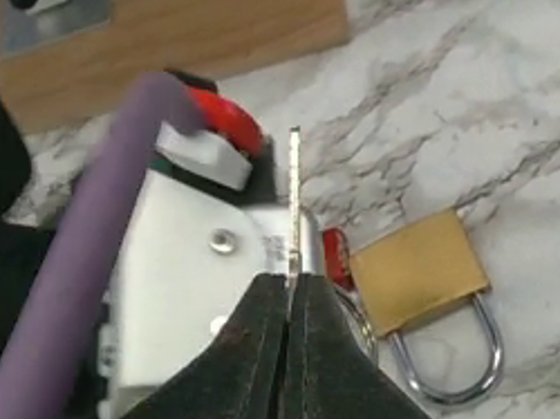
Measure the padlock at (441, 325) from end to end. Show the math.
Actual size ≈ 9.7 cm
Edges: (397, 232), (475, 396)
Size in the image = √((475 − 397)² + (396 − 232)²) = 182 px
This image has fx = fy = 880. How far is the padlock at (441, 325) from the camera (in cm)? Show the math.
Depth = focal length × actual size ÷ size in the image = 880 × 9.7 ÷ 182 = 46.9 cm
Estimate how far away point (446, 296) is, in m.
0.461
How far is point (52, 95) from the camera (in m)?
0.628
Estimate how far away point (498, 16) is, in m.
0.540
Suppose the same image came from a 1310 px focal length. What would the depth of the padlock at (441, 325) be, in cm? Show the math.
Depth = focal length × actual size ÷ size in the image = 1310 × 9.7 ÷ 182 = 69.8 cm
